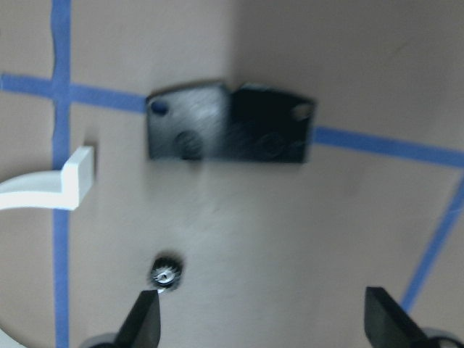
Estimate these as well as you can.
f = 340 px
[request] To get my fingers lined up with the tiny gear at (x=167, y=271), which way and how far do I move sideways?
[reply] left by 0.06 metres
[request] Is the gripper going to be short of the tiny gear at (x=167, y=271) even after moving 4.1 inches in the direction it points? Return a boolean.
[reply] false
